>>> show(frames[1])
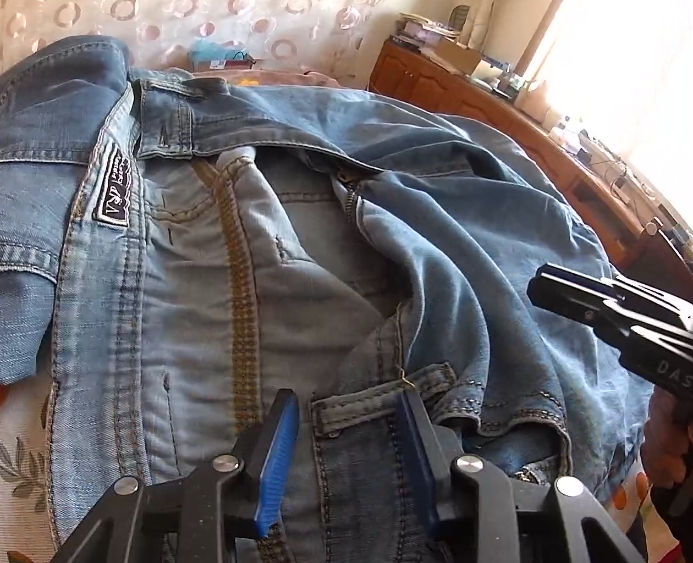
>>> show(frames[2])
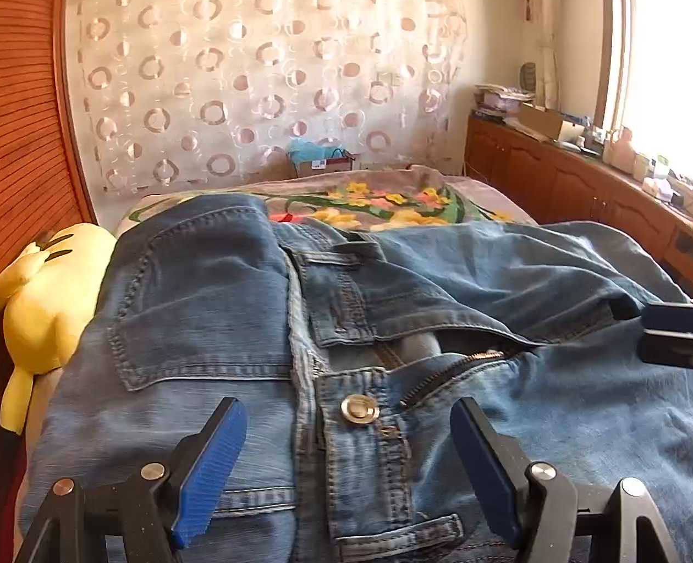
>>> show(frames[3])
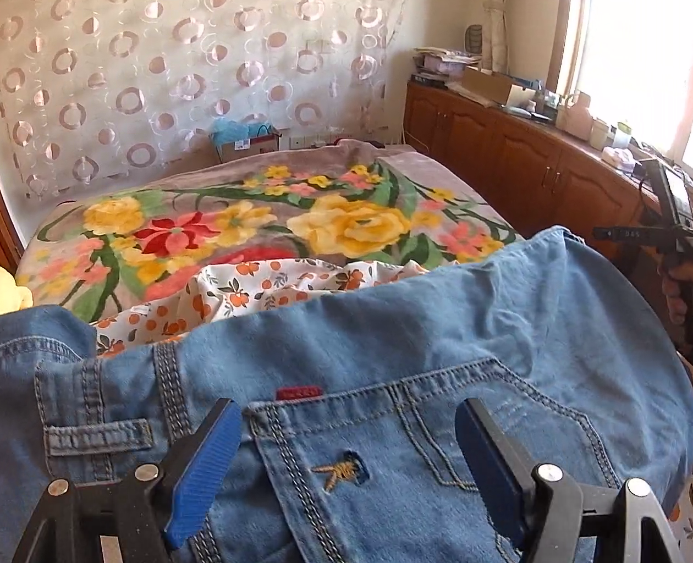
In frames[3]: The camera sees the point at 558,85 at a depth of 128 cm.
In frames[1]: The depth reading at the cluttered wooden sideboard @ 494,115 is 133 cm.
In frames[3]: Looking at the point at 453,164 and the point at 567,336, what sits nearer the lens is the point at 567,336.
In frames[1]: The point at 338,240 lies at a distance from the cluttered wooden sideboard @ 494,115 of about 153 cm.
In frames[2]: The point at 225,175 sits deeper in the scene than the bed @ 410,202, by 66 cm.
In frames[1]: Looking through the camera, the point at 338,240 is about 18 cm away.
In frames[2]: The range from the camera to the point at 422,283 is 25 cm.
